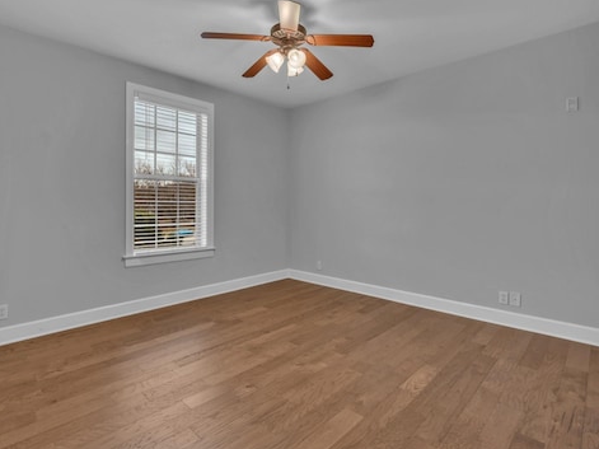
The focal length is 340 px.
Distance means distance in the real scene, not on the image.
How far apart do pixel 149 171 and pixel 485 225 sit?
363cm

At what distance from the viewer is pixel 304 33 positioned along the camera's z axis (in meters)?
2.45

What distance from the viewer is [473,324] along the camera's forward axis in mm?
3422

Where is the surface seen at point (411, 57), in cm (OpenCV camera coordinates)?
(115, -173, 346)

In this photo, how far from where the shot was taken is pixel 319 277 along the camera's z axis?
5048mm

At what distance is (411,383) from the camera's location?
7.75 ft

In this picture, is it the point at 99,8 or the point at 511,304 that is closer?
the point at 99,8

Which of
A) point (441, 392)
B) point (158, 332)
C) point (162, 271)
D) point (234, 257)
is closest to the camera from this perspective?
point (441, 392)

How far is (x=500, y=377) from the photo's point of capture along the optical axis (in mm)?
2454

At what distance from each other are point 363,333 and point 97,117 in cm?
333

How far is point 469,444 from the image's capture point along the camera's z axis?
1.79 metres

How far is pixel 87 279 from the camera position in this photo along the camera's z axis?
3.36 m

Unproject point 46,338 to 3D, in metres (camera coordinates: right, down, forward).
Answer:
(-2.21, 0.99, 3.00)

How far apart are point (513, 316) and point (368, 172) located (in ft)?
7.24

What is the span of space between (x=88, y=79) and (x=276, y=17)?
200 centimetres

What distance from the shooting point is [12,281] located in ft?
9.57

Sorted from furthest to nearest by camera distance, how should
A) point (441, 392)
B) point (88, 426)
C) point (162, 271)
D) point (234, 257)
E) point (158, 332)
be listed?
1. point (234, 257)
2. point (162, 271)
3. point (158, 332)
4. point (441, 392)
5. point (88, 426)

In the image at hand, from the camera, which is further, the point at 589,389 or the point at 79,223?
the point at 79,223

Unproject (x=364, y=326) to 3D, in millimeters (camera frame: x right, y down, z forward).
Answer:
(626, 977, 3397)

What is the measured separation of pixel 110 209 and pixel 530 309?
422 centimetres

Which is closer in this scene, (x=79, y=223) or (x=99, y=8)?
(x=99, y=8)

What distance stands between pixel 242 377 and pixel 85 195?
2345 millimetres

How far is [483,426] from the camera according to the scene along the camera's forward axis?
1.93 m
